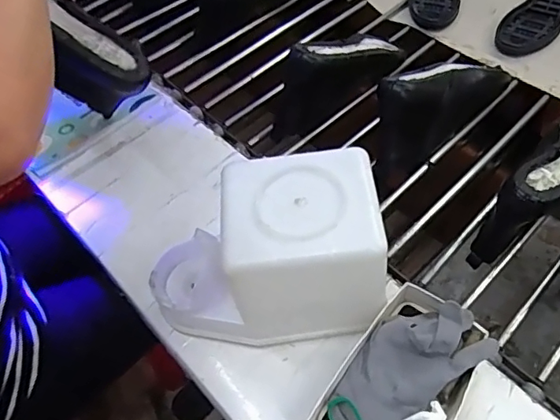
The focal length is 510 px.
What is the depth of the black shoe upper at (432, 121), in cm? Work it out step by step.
Edges: (380, 165), (491, 67)
Real span ≈ 22.2 cm
Apparent span = √((491 - 380)² + (165 - 67)²) = 148 px
Depth = focal length · real span / apparent span = 510 · 22.2 / 148 = 76.5 cm
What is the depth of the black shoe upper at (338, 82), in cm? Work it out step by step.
Edges: (271, 137), (396, 46)
Real span ≈ 24.3 cm
Apparent span = √((396 - 271)² + (137 - 46)²) = 155 px
Depth = focal length · real span / apparent span = 510 · 24.3 / 155 = 80.0 cm
